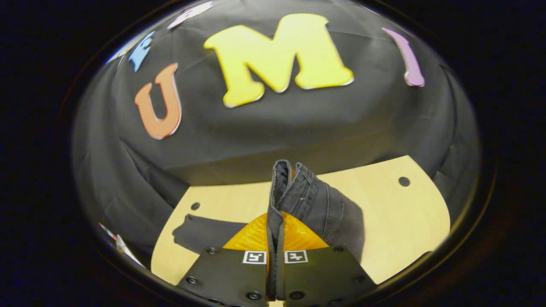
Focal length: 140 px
* **closer to viewer the spot at (208, 166) vs the spot at (306, 105):** the spot at (306, 105)
* **d(the spot at (265, 56), the spot at (323, 69)):** 15.5 centimetres
* **the spot at (293, 113) camera distance:** 34.5 centimetres
* **farther item, the spot at (323, 69) vs the spot at (235, 83):** the spot at (235, 83)
* **depth to the spot at (265, 56):** 26.0 centimetres
* **depth at the spot at (194, 135):** 41.1 centimetres
